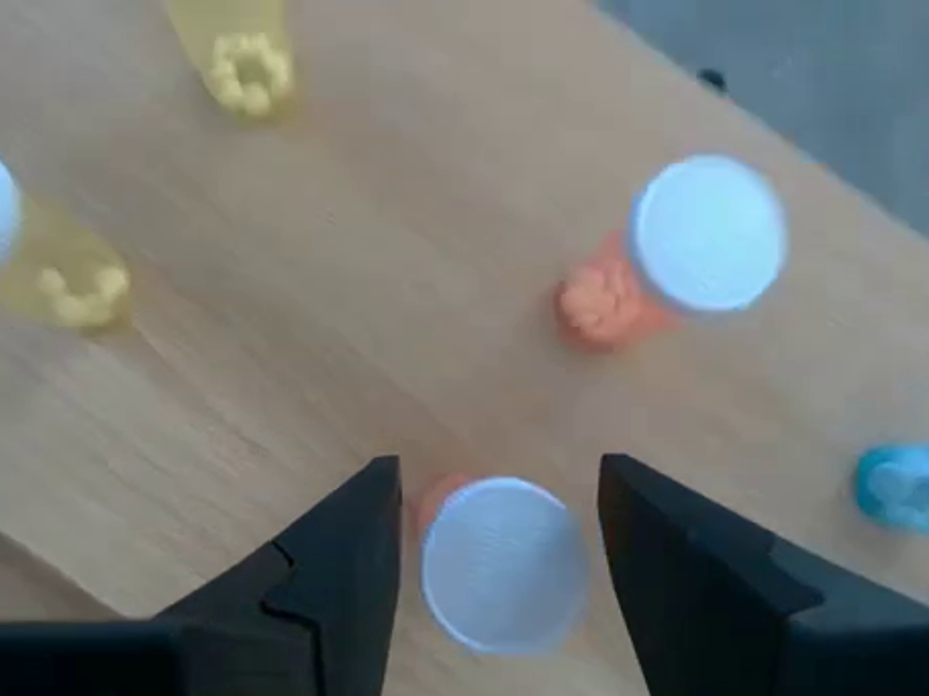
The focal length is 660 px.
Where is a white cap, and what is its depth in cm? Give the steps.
Location: (709, 235)
Edges: (629, 233), (785, 233)
Span in pixels = 785 − 629 = 156 px
Actual span ≈ 2.7 cm
Distance from the camera = focal length × actual span / span in pixels = 660 × 2.7 / 156 = 11.4 cm
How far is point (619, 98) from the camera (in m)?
0.178
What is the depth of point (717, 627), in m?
0.070
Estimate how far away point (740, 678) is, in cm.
6.6
